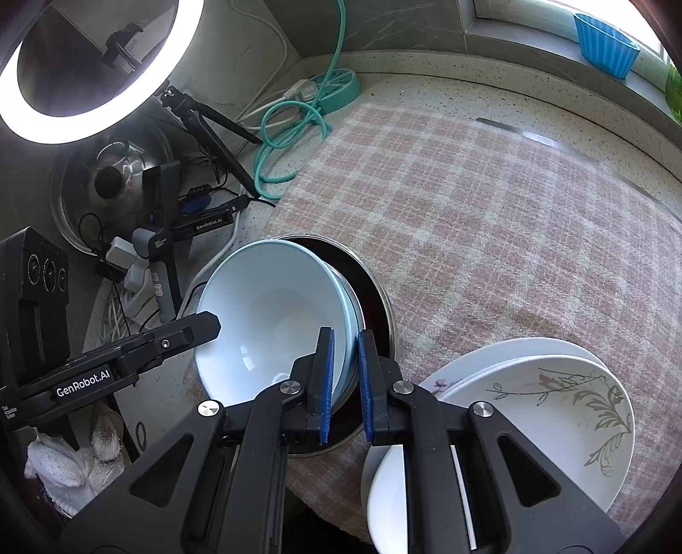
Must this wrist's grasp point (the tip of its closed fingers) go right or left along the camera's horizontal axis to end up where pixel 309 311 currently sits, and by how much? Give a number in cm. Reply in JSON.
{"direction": "left", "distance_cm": 2.1}

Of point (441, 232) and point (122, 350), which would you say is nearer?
point (122, 350)

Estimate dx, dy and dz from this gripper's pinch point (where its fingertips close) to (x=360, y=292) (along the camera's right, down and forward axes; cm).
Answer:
(0.9, -2.4, 1.6)

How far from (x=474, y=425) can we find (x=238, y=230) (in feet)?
1.18

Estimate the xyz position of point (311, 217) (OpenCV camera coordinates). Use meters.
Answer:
(-0.031, -0.053, 0.265)

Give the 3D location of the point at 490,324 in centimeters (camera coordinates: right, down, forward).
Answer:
(10.9, 4.1, 16.9)

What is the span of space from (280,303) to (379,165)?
0.18 m

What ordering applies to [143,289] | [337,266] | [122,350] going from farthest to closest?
[143,289]
[337,266]
[122,350]

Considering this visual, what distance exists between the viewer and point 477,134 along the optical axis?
228mm

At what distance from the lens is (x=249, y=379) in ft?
0.52

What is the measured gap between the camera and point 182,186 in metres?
0.47

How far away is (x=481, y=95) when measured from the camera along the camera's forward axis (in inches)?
11.12

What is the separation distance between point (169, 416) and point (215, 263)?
25.2 centimetres

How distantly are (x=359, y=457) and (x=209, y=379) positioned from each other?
0.13 m

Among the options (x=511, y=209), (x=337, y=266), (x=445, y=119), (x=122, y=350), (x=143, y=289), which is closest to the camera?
(x=122, y=350)

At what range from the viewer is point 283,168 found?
0.36 meters

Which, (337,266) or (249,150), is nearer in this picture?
(337,266)

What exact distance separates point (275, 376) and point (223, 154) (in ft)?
0.97

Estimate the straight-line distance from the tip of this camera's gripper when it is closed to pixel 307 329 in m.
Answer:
0.04

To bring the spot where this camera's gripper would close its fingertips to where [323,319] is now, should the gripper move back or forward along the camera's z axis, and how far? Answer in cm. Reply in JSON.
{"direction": "forward", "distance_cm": 2.0}

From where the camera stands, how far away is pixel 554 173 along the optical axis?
0.18m

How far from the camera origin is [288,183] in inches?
13.66

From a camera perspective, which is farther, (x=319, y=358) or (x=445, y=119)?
(x=445, y=119)

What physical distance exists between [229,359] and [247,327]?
1.02 inches

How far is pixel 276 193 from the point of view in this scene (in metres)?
0.35

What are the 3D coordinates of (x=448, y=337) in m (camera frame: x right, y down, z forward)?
(0.078, 0.049, 0.178)

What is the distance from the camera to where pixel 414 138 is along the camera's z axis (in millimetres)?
254
